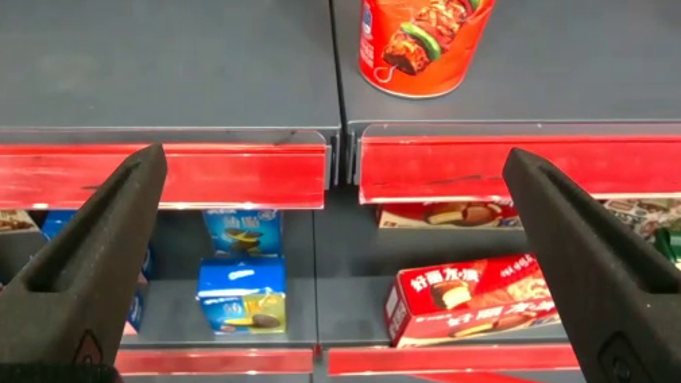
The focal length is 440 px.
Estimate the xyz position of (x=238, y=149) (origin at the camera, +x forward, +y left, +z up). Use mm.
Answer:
(238, 57, 23)

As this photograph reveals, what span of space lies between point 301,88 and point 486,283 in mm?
360

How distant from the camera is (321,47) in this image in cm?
28.5

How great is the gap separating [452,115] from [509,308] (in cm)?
34.9

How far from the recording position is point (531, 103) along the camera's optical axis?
0.261 metres

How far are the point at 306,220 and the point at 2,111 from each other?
45.1cm

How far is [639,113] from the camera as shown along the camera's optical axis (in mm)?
260

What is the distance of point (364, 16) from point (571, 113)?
0.424 ft

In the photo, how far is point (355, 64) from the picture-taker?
0.275m

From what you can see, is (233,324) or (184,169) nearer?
(184,169)

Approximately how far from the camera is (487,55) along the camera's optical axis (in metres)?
0.283

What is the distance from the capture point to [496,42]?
0.959 feet

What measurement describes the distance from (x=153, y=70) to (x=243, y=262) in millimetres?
269

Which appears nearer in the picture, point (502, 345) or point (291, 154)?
point (291, 154)

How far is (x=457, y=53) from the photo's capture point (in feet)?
0.777

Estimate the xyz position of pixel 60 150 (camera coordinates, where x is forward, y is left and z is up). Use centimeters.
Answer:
(23.0, 15.4, 2.2)

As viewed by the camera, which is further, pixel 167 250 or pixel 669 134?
pixel 167 250

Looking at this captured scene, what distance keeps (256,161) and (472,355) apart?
0.461 m

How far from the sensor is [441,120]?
24.8cm

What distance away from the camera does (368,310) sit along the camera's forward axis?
59.0 centimetres

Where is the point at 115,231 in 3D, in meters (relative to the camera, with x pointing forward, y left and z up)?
(0.088, 0.047, -0.008)
